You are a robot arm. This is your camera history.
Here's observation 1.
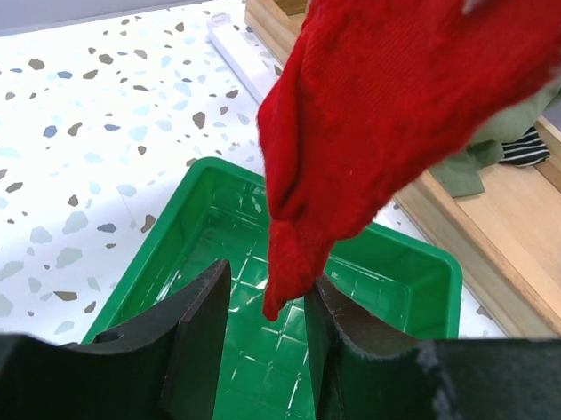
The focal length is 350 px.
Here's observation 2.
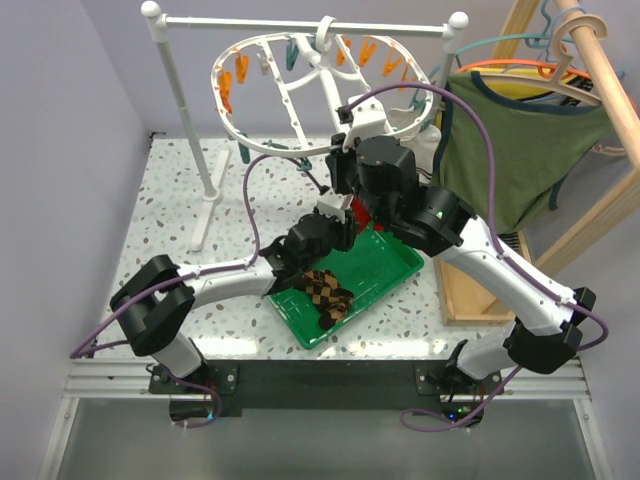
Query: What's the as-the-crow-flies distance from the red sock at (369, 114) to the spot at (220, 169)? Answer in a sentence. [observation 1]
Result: My estimate is 23 cm.
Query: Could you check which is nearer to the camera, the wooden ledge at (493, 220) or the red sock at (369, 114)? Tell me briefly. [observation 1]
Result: Closer: the red sock
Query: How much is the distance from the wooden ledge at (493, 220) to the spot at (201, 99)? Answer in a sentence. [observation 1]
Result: I'd say 37 cm.
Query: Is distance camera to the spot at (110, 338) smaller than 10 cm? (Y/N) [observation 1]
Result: Y
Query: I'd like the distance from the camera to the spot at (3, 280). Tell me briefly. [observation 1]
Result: 28 cm, roughly.
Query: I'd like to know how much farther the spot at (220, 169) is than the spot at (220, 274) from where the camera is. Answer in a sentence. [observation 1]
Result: It's 17 cm farther away.
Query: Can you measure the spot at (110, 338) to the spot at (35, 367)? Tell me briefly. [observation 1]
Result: About 4 cm apart.
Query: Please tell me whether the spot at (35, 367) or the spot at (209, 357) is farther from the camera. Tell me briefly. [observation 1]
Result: Looks like the spot at (209, 357).
